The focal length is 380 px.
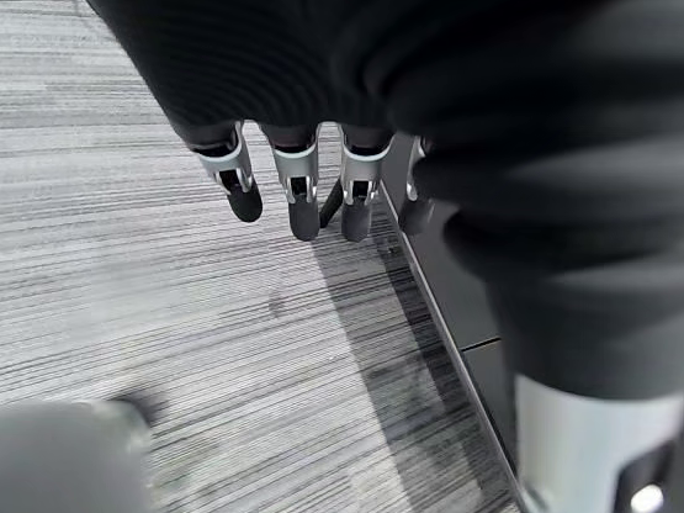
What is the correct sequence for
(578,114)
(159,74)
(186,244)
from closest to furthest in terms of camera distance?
1. (578,114)
2. (159,74)
3. (186,244)

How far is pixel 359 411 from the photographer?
0.608 meters

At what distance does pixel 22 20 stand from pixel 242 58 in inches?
33.29

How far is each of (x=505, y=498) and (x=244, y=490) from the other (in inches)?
18.42

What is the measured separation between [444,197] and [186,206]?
2.064 ft

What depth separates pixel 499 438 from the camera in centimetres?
48.2

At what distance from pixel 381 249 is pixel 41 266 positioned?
0.542 m

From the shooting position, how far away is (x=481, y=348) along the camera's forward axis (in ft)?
1.560

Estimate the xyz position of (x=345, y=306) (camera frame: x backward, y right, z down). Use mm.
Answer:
(-671, 7, 90)

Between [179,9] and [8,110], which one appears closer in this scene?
[179,9]

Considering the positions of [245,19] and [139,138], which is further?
[139,138]

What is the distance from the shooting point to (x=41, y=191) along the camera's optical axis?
55.9 cm

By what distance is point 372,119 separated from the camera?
88 millimetres

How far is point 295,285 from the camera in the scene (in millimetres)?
649

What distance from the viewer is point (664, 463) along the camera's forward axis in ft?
0.237

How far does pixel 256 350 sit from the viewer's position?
581mm

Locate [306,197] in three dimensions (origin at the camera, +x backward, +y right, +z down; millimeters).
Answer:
(-171, -16, -25)

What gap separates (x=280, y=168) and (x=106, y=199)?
0.547 meters

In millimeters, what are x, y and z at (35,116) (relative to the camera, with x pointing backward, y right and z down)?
(-596, -469, -213)

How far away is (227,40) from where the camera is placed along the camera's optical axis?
6.9 cm

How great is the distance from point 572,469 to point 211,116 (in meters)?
0.107

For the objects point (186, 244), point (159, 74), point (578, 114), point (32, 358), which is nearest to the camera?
point (578, 114)

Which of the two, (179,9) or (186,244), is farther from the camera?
(186,244)
